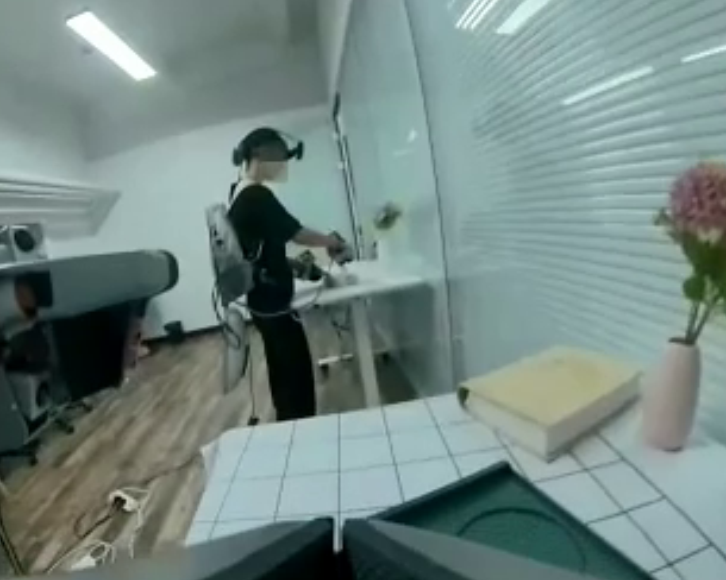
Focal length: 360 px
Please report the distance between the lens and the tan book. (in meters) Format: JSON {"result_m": 0.403}
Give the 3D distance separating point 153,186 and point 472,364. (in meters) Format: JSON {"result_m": 4.660}
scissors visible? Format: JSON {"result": false}
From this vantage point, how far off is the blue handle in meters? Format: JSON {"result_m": null}
